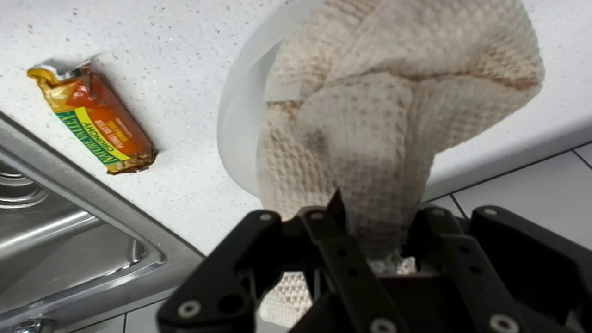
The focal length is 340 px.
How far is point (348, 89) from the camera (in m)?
0.121
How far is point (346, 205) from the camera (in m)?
0.129
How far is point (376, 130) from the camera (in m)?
0.118
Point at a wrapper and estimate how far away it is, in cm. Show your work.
Position in the image: (104, 125)
Edge pixels: (53, 58), (135, 171)
Size in the image = sqrt((135 - 53)^2 + (171 - 58)^2) = 140 px
Real size ≈ 10.8 cm
Distance = focal length * real size / size in the image = 340 * 10.8 / 140 = 26.2 cm
